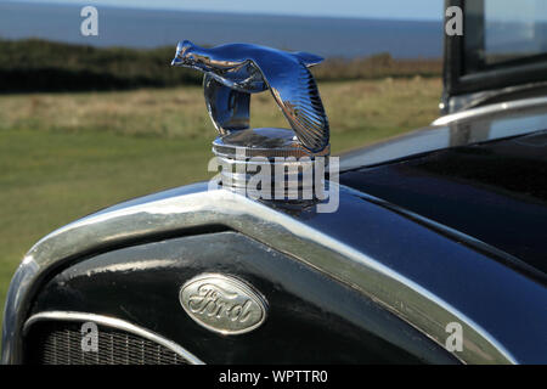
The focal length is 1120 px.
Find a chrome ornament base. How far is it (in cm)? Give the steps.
Position in the image: (270, 164)
Edges: (213, 151), (323, 178)
Span in the image = √((323 - 213)² + (178 - 151)²) = 113 px
Real span ≈ 7.0 cm
Distance = focal length · real span / span in the image = 1120 · 7.0 / 113 = 69.4 cm
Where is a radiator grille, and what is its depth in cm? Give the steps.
Position in the image: (107, 345)
Edges: (26, 340), (187, 361)
Span in the image = √((187 - 26)² + (361 - 340)²) = 162 px
Real span ≈ 11.4 cm
Distance = focal length · real span / span in the image = 1120 · 11.4 / 162 = 78.8 cm
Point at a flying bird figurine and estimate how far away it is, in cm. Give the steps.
Position in the image: (254, 79)
Edges: (176, 52), (326, 116)
Span in the image = √((326 - 176)² + (116 - 52)²) = 163 px
Real span ≈ 9.9 cm
Distance = focal length · real span / span in the image = 1120 · 9.9 / 163 = 68.0 cm
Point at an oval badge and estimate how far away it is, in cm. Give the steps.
Position in the image: (223, 304)
Edges: (180, 291), (265, 316)
Span in the image = √((265 - 180)² + (316 - 291)²) = 89 px
Real span ≈ 5.4 cm
Distance = focal length · real span / span in the image = 1120 · 5.4 / 89 = 68.0 cm
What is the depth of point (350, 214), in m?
0.68
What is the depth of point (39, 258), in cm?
79.5
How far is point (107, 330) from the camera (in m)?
0.76
